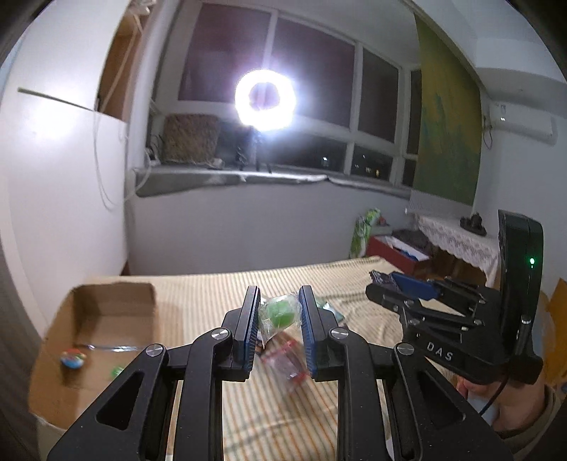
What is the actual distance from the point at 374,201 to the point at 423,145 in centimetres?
52.7

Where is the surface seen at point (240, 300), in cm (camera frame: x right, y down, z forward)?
(-7.2, 12.3, 39.5)

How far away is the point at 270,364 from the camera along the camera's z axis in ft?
0.869

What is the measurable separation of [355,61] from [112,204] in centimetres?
218.7

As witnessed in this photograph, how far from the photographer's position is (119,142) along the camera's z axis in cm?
53.5

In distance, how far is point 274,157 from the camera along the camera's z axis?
5.188ft

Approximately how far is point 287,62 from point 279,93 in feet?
2.943

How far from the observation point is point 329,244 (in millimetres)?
1096

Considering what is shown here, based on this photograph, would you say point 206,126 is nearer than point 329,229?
No

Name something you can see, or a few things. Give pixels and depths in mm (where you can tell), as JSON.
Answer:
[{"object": "low cardboard box", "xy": [106, 312], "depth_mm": 268}, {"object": "small green sweet", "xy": [117, 371]}, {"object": "clear wrapper", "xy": [278, 313]}, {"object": "colourful round candy", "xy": [72, 357]}]

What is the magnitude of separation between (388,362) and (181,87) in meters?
1.668

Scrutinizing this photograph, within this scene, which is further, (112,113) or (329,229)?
(329,229)

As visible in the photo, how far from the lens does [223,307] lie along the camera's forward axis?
14.58 inches

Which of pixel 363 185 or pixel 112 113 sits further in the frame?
pixel 363 185

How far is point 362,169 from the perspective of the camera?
1909mm

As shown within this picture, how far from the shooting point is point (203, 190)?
77.6 centimetres

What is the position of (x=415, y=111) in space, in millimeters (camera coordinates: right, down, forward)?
(1503, -1367, 1758)

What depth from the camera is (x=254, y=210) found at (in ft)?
2.890
